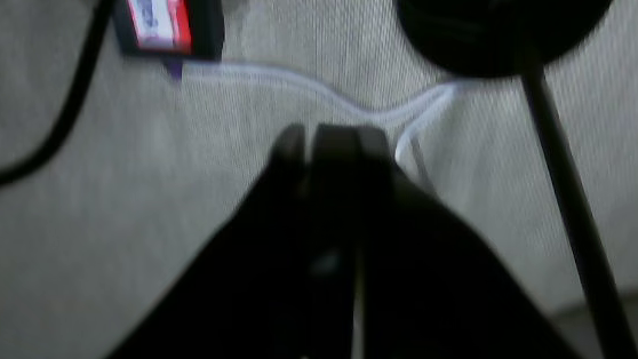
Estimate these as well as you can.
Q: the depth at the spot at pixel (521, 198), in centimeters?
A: 87.8 cm
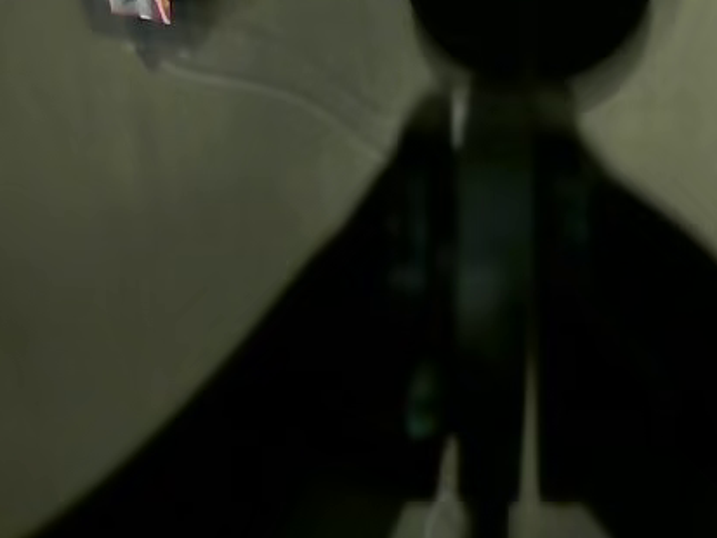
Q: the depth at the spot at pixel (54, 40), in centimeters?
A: 97.1 cm
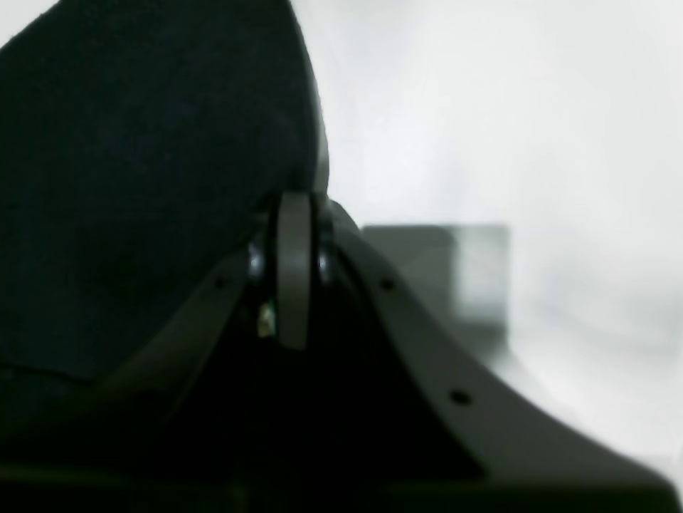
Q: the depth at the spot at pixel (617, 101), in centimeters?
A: 11.3 cm
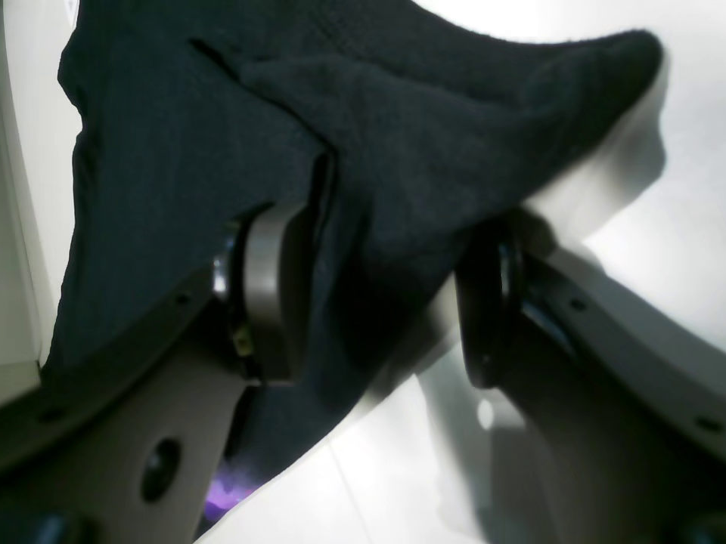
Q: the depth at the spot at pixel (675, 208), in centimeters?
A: 8.7 cm
